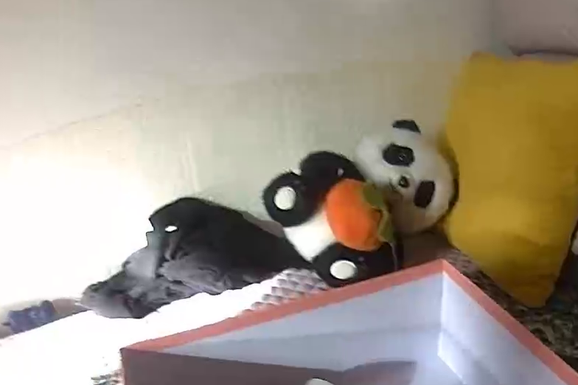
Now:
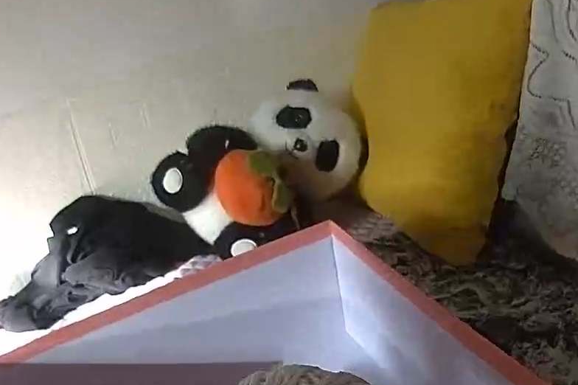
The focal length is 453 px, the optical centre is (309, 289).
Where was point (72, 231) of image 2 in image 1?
[171, 229]
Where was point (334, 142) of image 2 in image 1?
[431, 182]
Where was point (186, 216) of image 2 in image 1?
[288, 231]
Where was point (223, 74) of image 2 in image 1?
[329, 101]
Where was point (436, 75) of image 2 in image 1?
[529, 135]
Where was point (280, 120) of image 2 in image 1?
[386, 156]
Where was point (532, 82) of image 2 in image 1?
out of view
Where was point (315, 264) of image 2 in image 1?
[425, 294]
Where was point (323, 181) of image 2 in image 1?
[418, 216]
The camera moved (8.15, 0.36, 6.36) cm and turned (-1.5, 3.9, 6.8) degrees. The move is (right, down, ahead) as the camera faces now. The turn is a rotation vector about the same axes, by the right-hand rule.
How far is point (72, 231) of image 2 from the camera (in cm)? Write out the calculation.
Match in image 1: (171, 229)
Lens distortion: too large to triangulate
Depth ~ 62.5 cm
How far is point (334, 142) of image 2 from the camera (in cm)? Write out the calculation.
Match in image 1: (431, 182)
Lens distortion: too large to triangulate
Depth ~ 58.2 cm
